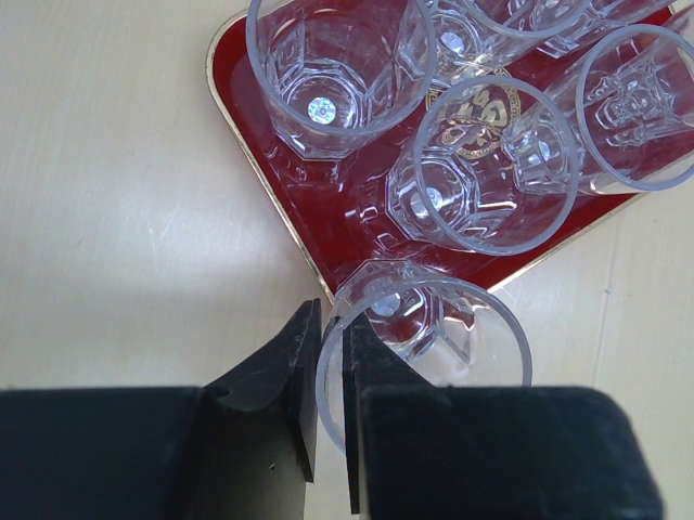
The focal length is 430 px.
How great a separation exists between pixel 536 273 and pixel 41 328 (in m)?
0.240

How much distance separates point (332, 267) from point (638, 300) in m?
0.178

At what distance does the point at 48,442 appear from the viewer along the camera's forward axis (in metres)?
0.031

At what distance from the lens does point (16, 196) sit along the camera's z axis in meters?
0.182

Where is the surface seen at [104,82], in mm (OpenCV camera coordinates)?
(-111, -83, 189)

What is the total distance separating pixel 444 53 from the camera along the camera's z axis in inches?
8.23

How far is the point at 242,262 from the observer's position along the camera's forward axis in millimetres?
199

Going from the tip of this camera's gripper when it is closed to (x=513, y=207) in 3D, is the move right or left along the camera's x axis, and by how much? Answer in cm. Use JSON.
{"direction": "right", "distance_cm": 8.6}

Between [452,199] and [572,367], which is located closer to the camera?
[452,199]

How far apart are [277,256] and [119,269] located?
0.230 feet

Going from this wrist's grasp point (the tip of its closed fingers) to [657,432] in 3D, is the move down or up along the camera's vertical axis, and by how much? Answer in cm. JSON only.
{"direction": "down", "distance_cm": 7.9}

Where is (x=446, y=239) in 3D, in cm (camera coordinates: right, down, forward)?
(4.4, -1.2, 19.6)

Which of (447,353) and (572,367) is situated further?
(572,367)

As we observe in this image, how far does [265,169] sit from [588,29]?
181 millimetres

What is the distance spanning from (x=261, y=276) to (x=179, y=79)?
0.326ft

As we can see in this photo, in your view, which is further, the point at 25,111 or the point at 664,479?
the point at 664,479

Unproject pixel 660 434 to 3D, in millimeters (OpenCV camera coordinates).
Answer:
(178, 97, 240)

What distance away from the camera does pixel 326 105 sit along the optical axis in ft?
0.648

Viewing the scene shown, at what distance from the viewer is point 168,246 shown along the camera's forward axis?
193mm

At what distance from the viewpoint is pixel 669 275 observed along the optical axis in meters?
0.244

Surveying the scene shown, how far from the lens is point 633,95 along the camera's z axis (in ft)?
0.710

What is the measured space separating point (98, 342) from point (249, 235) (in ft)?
0.269

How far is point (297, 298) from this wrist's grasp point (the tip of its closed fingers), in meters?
0.057

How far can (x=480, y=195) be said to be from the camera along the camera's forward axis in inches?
8.27

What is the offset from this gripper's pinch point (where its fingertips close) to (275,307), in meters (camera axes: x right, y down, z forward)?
(-0.029, 0.003, 0.052)
